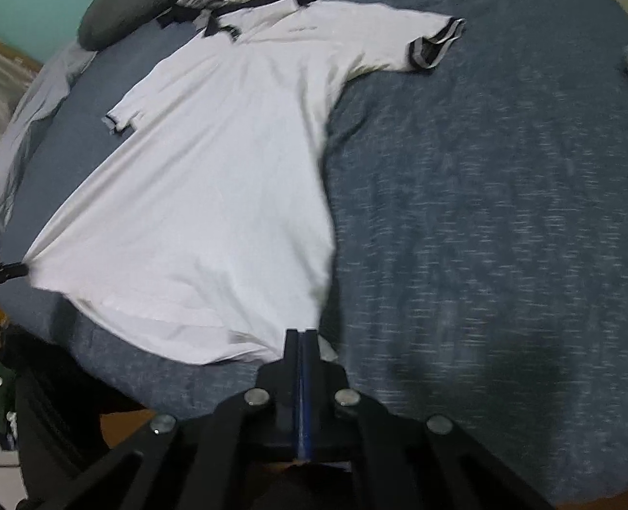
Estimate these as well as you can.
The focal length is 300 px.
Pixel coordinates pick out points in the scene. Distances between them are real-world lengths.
Query: Judging from the image, how far is the point at x=446, y=253 from the point at x=407, y=473?
Result: 0.215m
Query: What distance is the point at x=306, y=112 from the camera at?
Result: 0.335m
Query: Identify the one closer to the camera: the point at x=386, y=433 or the point at x=392, y=89.
Result: the point at x=386, y=433
Query: From the viewpoint of this shot, is the point at x=446, y=253 under 0.43m away?
Result: yes
Query: please estimate depth for the point at x=274, y=116
Result: 0.349m
Query: How far back from the lens is the point at x=407, y=473?
Result: 0.048m
Query: Any idea how far the point at x=197, y=411 is from the point at x=386, y=433?
Result: 0.272m
